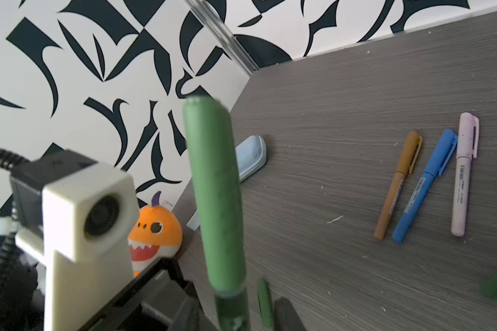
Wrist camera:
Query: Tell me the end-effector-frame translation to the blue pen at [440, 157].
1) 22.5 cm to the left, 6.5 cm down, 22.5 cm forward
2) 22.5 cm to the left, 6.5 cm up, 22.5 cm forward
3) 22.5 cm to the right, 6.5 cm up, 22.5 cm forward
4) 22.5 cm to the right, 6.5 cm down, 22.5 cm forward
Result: 4) 22.5 cm to the right, 6.5 cm down, 22.5 cm forward
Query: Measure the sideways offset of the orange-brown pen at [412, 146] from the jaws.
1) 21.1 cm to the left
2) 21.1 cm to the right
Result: 2) 21.1 cm to the right
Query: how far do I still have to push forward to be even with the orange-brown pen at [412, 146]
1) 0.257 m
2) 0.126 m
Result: 1) 0.257 m
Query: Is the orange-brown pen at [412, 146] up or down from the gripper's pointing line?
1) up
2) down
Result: 2) down
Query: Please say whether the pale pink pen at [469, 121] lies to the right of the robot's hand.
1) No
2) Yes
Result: 2) Yes
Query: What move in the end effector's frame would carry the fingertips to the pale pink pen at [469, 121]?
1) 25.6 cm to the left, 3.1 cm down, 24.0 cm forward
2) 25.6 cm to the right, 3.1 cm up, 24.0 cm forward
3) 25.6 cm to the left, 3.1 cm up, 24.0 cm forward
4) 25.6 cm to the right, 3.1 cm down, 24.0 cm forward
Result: 4) 25.6 cm to the right, 3.1 cm down, 24.0 cm forward
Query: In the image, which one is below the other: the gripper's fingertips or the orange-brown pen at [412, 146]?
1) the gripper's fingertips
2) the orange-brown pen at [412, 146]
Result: 1) the gripper's fingertips
